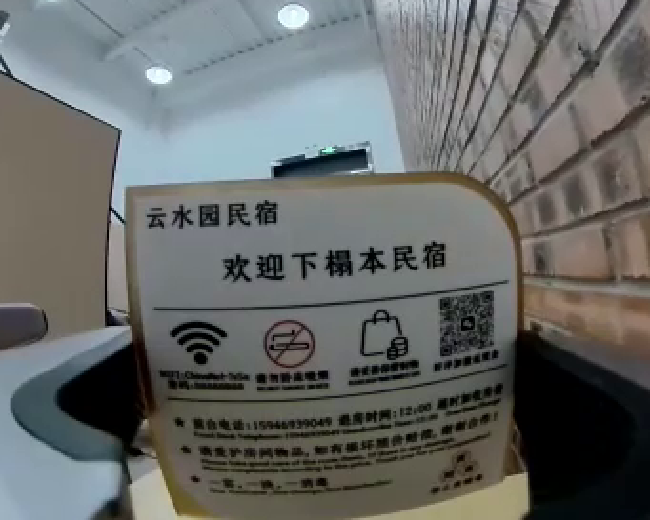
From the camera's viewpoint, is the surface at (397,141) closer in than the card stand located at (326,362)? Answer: nope
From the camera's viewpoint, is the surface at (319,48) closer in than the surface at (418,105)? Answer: nope
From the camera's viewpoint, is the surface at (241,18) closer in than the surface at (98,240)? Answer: nope
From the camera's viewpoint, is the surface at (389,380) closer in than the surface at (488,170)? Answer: yep
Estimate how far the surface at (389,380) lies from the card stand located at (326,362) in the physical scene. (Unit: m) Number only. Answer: 0.020
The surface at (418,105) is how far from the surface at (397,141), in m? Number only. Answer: 3.074
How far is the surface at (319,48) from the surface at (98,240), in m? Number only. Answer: 4.907
